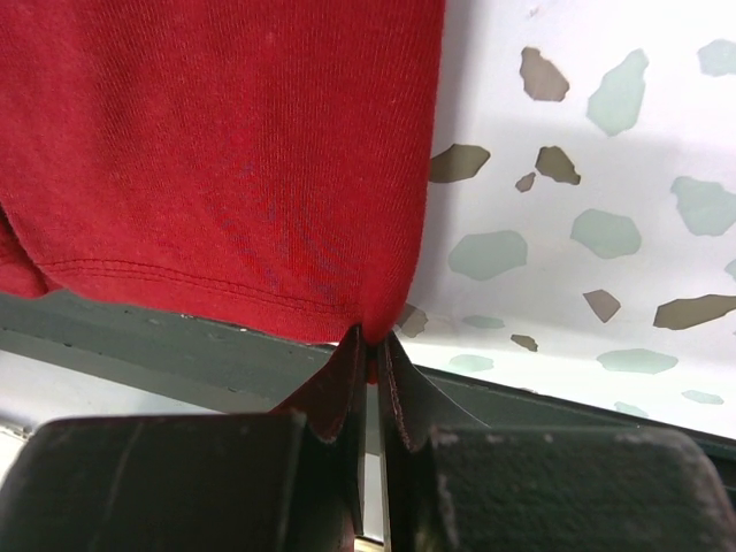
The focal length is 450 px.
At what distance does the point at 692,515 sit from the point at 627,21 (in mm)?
62

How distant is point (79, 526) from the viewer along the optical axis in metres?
0.029

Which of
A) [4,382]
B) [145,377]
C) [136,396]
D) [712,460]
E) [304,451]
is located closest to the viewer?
[304,451]

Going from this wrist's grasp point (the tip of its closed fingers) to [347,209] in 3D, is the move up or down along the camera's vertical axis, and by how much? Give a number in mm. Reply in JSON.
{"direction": "up", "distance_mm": 34}

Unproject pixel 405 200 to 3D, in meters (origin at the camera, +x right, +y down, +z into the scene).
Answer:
(0.006, -0.017, 0.093)

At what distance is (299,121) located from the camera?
0.285 feet

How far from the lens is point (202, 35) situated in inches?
3.11

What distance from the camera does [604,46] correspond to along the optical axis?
65 millimetres

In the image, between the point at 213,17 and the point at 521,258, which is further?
the point at 521,258

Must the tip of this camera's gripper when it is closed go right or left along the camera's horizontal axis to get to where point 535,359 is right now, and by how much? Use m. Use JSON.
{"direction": "right", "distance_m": 0.051}

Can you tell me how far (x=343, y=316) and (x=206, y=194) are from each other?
5.1cm

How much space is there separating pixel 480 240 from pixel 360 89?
0.044 m

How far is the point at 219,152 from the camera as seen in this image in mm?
98

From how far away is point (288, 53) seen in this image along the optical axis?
7.7cm

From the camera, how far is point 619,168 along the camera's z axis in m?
0.080

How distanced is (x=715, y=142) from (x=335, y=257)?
78mm

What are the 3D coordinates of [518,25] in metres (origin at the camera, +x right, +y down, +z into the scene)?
(0.021, -0.038, 0.066)

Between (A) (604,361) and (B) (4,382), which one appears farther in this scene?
(B) (4,382)

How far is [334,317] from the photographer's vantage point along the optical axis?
0.448 feet

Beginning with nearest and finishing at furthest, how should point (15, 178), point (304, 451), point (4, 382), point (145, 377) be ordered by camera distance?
point (304, 451) < point (15, 178) < point (145, 377) < point (4, 382)

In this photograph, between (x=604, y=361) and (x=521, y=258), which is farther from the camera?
(x=604, y=361)

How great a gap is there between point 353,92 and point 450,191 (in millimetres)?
29

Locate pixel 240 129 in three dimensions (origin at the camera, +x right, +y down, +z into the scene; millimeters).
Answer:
(-28, -31, 92)

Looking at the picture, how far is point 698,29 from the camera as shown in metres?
0.060

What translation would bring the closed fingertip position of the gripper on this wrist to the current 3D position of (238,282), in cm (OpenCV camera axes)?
(-4.0, -1.8, -1.6)

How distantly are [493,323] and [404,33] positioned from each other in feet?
0.276

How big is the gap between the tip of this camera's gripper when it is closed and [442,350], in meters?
0.024
